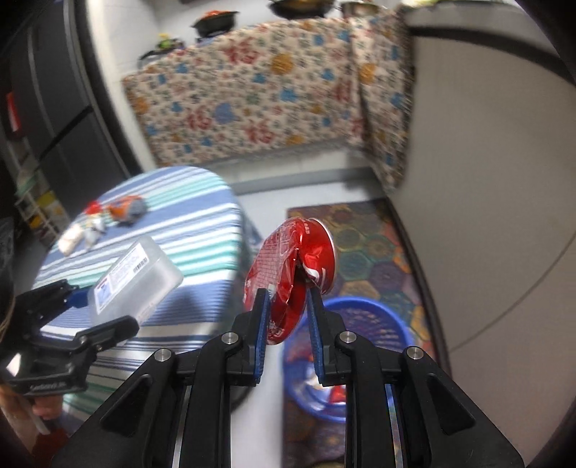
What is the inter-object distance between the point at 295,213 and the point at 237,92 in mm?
579

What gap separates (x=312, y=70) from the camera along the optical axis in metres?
0.645

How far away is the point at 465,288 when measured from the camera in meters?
0.359

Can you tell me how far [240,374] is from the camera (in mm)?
60

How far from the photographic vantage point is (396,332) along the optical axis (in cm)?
37.4

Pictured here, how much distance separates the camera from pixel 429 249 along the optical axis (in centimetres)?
53.3

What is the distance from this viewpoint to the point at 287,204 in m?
1.046

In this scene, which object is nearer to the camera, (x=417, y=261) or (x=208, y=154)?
(x=417, y=261)

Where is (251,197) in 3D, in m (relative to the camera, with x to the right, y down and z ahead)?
(-0.179, -0.216, 1.133)

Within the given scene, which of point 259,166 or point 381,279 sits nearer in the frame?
point 381,279

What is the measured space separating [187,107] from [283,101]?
0.393m

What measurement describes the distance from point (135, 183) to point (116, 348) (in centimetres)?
48.1

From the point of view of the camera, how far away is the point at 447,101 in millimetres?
309

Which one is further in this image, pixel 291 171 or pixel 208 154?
pixel 291 171

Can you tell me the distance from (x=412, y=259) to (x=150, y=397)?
0.809m

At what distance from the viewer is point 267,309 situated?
3.79 inches

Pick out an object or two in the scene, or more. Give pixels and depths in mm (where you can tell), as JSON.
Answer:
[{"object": "crushed red cola can", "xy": [295, 273]}, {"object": "blue basket", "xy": [364, 313], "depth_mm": 438}, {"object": "colourful mat", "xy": [374, 252], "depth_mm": 780}, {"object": "table", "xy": [179, 223], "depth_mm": 339}, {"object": "orange can", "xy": [128, 208], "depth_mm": 339}]

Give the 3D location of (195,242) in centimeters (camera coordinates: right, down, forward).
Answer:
(-13.0, 0.6, 30.2)
